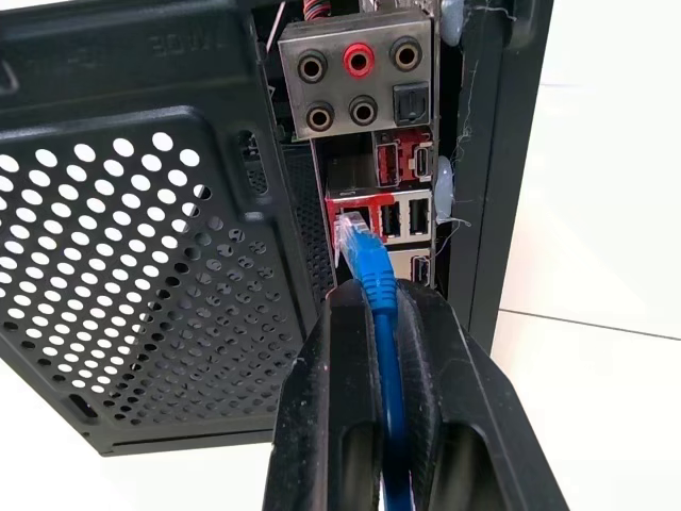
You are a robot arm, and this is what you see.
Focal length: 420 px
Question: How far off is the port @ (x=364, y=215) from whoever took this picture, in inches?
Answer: 5.0 in.

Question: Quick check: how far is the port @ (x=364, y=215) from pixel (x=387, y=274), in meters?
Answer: 0.038 m.

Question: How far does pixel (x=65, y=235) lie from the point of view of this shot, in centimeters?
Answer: 12.3 cm.

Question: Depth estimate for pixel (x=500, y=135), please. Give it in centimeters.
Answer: 10.8 cm.

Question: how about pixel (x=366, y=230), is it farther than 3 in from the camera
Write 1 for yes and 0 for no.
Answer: 1

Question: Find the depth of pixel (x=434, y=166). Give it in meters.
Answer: 0.117 m.

